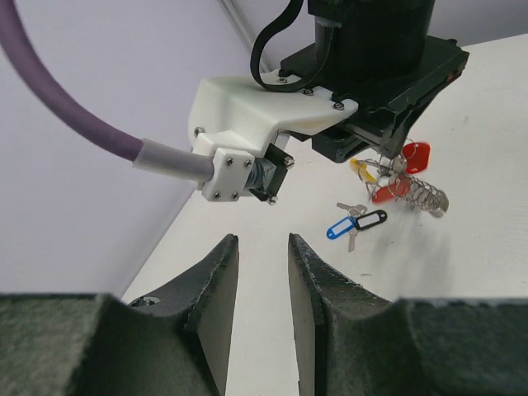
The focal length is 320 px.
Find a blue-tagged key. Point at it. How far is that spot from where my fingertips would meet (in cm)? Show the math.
Where the fingertips would meet: at (264, 240), depth ~ 14.9 cm
Blue-tagged key: at (341, 227), depth ~ 48.5 cm
Ahead = object depth - fingertip depth = 48.5 - 14.9 = 33.6 cm
Right of the fingertips ~ 11.6 cm
Down from the fingertips ~ 2.1 cm
Distance = sqrt(ahead**2 + right**2 + down**2) = sqrt(33.6**2 + 11.6**2 + 2.1**2) = 35.6 cm
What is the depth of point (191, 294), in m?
0.079
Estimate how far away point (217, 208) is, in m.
0.678
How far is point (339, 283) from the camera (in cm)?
8.8
